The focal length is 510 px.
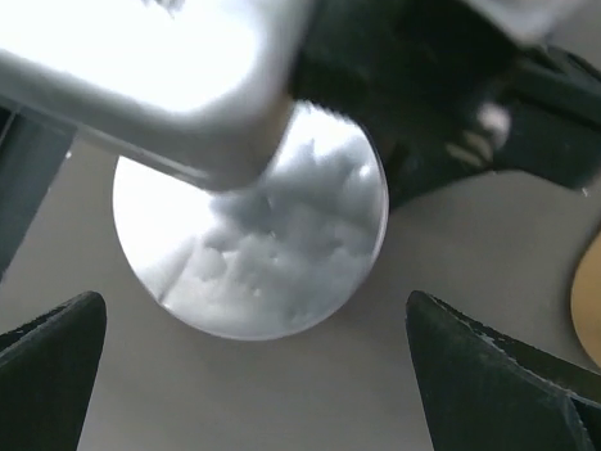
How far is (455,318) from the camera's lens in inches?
5.01

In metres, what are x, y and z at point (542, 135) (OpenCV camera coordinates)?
(0.043, -0.016, 0.093)

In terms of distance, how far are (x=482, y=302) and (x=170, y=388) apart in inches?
5.60

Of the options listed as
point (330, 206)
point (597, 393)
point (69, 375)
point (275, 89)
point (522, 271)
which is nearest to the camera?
point (275, 89)

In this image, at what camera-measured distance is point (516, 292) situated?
214mm

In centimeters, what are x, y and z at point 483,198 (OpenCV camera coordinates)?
(7.5, -1.1, 21.1)

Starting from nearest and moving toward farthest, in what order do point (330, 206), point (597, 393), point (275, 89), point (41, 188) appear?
1. point (275, 89)
2. point (597, 393)
3. point (330, 206)
4. point (41, 188)

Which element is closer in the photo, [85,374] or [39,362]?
[39,362]

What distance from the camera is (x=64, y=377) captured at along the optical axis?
0.377ft

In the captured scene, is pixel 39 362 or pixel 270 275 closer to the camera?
pixel 39 362

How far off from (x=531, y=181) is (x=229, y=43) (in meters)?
0.20

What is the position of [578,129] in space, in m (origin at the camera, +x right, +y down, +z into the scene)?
(0.049, -0.017, 0.091)

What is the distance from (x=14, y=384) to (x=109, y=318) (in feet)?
0.44

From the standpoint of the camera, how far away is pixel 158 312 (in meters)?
0.22

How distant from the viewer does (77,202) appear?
0.22 m

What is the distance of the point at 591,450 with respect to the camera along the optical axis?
68 millimetres

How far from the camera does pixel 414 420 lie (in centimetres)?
22.1

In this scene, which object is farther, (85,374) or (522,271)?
(522,271)

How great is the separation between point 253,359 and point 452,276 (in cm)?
9.3

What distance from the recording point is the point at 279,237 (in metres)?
0.15

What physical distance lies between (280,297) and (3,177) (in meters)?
0.17

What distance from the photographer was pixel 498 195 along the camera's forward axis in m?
0.21

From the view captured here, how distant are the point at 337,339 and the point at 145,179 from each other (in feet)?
0.37
